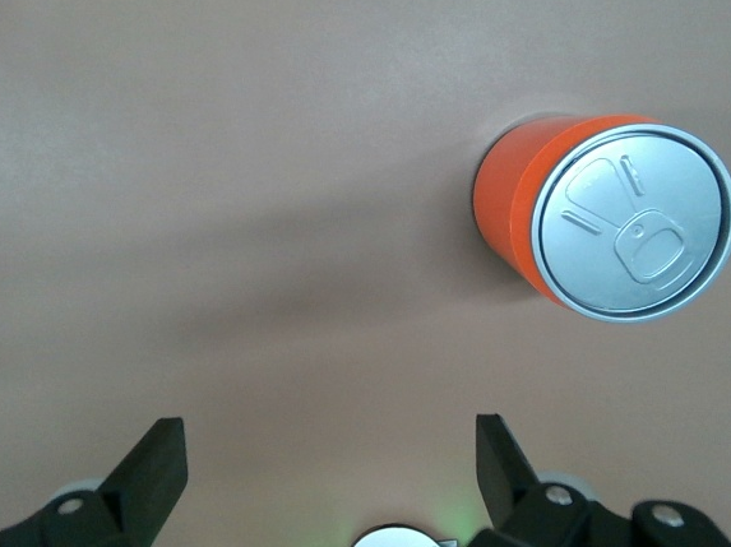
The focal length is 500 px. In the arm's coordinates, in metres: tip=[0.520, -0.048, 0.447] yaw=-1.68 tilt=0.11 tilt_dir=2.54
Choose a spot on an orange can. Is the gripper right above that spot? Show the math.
Orange can: pixel (610, 223)
Going straight down, the gripper lands at: (371, 212)
Offset right in the picture ≈ 0.199 m
Offset up in the picture ≈ 0.020 m (measured in the arm's xy plane; from this camera angle, the point appears below the landing spot)
Picture right, in the arm's axes = (cos(yaw), sin(yaw)) = (cos(-1.68), sin(-1.68)) = (-0.109, -0.994)
Picture up, in the arm's axes = (-sin(yaw), cos(yaw)) = (0.994, -0.109)
Move = offset right × picture right + offset up × picture up = 0.199 × (-0.109, -0.994) + 0.020 × (0.994, -0.109) = (-0.002, -0.200) m
New position = tip + move = (0.520, -0.048) + (-0.002, -0.200) = (0.518, -0.248) m
Length of the move = √((-0.002)² + (-0.200)²) = 0.200 m
Lined up (within 0.02 m)? 0.200 ≥ 0.02, so no
